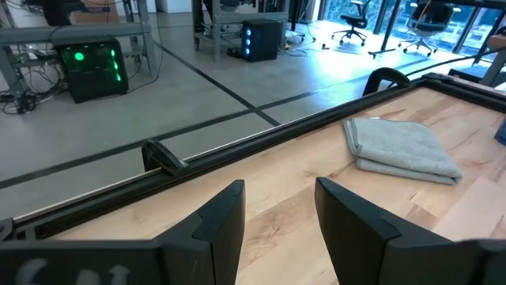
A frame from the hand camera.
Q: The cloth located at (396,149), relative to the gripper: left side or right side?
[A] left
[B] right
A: [B] right
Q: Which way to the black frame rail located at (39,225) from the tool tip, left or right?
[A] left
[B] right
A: [A] left
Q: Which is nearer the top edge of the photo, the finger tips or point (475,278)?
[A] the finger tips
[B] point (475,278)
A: [A] the finger tips
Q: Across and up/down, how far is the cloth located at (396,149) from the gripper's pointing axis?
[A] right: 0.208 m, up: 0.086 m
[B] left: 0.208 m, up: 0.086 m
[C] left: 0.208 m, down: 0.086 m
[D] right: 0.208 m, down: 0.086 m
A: [D] right: 0.208 m, down: 0.086 m
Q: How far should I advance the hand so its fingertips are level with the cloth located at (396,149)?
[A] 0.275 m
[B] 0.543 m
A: [A] 0.275 m
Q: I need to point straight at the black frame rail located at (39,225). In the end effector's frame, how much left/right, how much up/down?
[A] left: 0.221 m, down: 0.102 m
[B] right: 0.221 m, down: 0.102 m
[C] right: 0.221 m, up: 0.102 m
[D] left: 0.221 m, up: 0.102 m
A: [A] left: 0.221 m, down: 0.102 m
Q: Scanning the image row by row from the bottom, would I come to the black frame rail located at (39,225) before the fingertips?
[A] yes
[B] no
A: [A] yes
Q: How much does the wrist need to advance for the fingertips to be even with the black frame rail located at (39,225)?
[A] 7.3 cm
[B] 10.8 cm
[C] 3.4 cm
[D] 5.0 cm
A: [B] 10.8 cm
